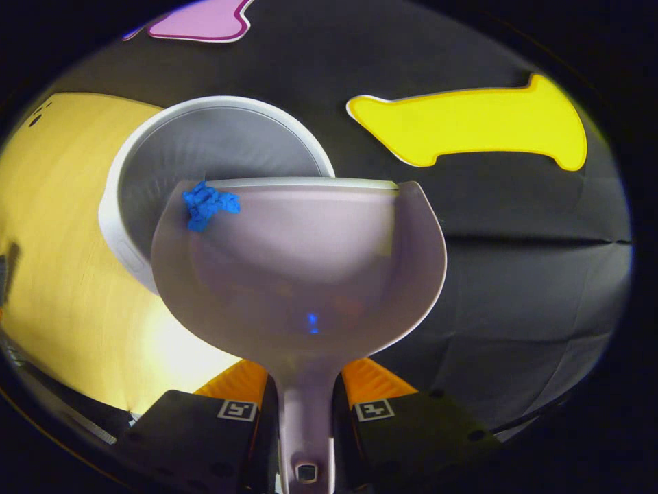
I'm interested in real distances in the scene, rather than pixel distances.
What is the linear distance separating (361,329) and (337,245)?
0.250ft

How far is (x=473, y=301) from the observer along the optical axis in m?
0.468

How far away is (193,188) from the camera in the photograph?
0.157 metres

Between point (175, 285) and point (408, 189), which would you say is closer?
point (175, 285)

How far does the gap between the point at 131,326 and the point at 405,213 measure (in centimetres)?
46.7

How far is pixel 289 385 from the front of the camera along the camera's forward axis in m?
0.092

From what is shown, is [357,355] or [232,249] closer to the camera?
[357,355]

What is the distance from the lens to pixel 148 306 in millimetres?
278

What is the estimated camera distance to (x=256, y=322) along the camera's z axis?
0.479ft

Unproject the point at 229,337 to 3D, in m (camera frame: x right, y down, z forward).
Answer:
(-0.063, 0.067, 0.121)

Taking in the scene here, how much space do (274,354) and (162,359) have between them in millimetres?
365

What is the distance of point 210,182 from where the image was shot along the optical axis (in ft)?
0.540

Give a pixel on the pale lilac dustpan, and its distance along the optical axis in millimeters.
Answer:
(303, 267), 170 millimeters

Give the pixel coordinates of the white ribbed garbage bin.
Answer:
(193, 147)

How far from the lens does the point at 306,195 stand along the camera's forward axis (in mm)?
175

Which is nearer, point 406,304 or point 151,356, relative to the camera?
point 406,304

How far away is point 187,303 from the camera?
0.396 ft

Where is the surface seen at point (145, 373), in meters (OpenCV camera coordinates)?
(-0.354, 0.288, 0.244)

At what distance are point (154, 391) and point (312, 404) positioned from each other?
47.0 cm
